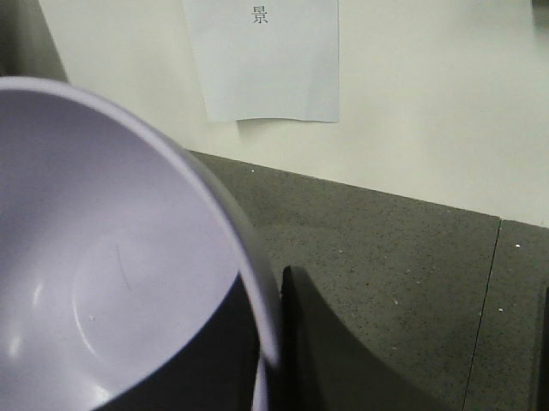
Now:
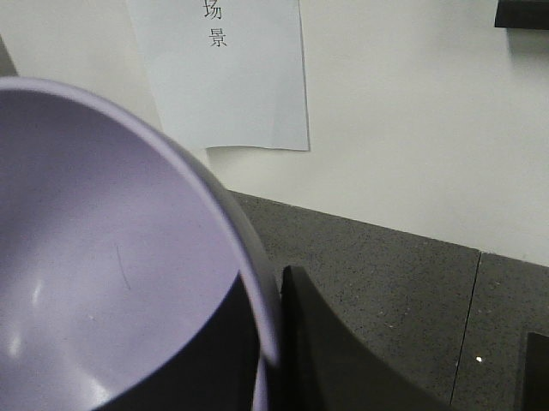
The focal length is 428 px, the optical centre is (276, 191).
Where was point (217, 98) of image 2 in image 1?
[255, 74]
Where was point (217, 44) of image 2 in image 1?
[259, 21]
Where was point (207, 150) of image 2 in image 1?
[240, 126]
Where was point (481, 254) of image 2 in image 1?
[501, 221]
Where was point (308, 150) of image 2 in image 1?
[338, 121]
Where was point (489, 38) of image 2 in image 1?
[515, 13]
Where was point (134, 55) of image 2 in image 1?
[175, 34]
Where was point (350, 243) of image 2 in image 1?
[377, 211]
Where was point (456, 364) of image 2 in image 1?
[480, 314]
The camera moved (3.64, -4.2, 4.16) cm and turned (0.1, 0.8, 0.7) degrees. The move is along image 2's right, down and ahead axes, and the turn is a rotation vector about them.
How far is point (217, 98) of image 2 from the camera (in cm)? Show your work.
Match in image 1: (255, 74)
Lens distortion: small
With the camera's turn undone = (255, 74) rotated by (-0.1, -0.8, -0.7) degrees = (248, 75)
Disparity in x = 248 − 217 = 31 px
Pixels from centre = 248 − 276 = -28 px
Depth = (focal length × move right − pixels from centre × move ahead) / disparity = (428 × 3.64 − (-28) × 4.16) / 31 = (1557.92 − (-116.48)) / 31 = 1674.4 / 31 = 54.0 cm
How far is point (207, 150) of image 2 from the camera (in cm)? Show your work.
Match in image 1: (240, 126)
Lens distortion: small
With the camera's turn undone = (240, 126) rotated by (-0.1, -0.8, -0.7) degrees = (233, 127)
Disparity in x = 233 − 207 = 26 px
Pixels from centre = 233 − 276 = -43 px
Depth = (focal length × move right − pixels from centre × move ahead) / disparity = (428 × 3.64 − (-43) × 4.16) / 26 = (1557.92 − (-178.88)) / 26 = 1736.8 / 26 = 66.8 cm
